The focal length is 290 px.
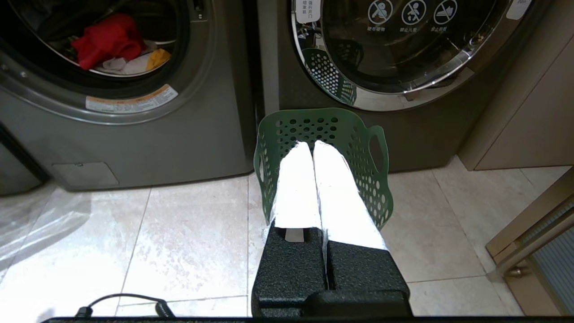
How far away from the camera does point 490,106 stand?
2.953 feet

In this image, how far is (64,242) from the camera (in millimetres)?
857

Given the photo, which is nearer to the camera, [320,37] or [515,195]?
[320,37]

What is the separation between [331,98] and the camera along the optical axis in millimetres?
780

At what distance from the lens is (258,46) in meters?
0.71

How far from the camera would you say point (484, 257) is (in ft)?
2.83

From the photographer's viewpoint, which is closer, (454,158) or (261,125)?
(261,125)

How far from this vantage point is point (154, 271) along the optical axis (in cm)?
80.1

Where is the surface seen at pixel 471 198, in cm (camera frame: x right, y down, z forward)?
(62.6, 12.7, 99.5)

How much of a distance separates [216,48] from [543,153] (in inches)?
45.11

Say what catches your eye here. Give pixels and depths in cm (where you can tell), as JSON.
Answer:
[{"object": "black cable", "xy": [122, 295]}, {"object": "basket", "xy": [358, 148], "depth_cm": 79.6}]

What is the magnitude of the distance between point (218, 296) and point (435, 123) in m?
0.80

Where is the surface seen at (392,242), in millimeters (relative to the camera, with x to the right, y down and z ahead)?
(310, 243, 879)

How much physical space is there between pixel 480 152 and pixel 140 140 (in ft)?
3.60

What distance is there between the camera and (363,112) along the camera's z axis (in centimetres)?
81.8

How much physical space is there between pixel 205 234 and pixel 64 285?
15.10 inches

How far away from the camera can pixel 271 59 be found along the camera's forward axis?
2.334 ft
